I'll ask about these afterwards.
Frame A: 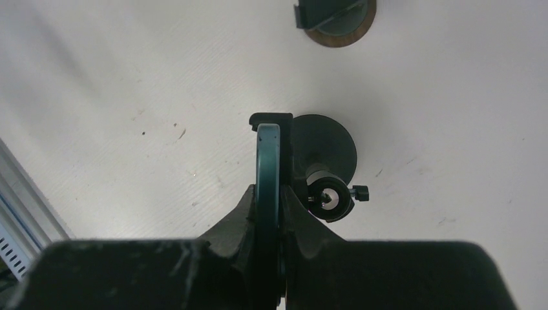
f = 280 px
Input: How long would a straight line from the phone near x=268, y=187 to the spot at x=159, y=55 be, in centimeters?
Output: 35.2
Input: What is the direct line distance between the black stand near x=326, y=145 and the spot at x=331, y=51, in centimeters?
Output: 11.8
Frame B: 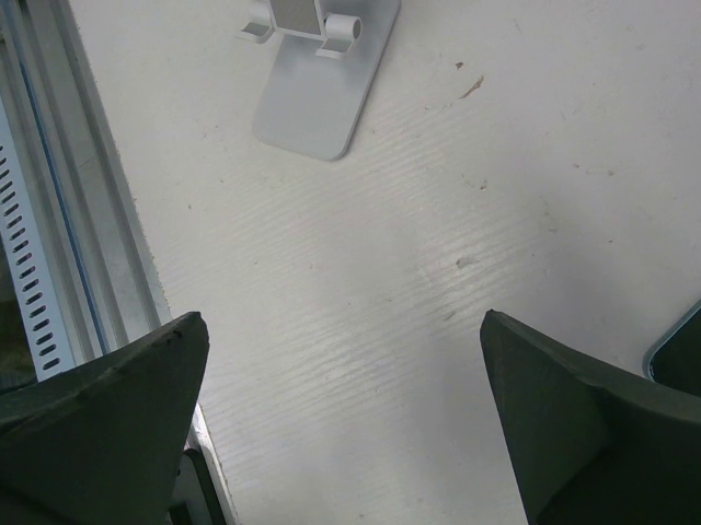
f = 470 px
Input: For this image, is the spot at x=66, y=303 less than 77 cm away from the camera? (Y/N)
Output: Y
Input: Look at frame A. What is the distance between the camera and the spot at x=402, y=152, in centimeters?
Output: 35.2
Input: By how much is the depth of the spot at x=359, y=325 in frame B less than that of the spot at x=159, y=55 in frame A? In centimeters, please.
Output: 9.4
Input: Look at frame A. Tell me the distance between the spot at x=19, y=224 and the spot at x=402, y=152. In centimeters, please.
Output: 57.2
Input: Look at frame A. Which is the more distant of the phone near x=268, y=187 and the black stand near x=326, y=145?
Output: black stand
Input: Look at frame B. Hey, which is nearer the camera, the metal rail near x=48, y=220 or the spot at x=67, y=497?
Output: spot at x=67, y=497
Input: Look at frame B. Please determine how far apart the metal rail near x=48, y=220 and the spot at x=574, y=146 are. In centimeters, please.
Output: 37.1
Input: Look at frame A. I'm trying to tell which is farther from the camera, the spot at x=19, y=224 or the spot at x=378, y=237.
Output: spot at x=19, y=224
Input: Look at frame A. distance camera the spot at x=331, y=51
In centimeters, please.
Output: 34.9
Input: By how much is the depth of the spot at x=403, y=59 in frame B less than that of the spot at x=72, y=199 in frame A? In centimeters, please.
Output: 12.6
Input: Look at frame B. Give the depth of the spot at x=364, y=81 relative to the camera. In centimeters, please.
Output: 28.9
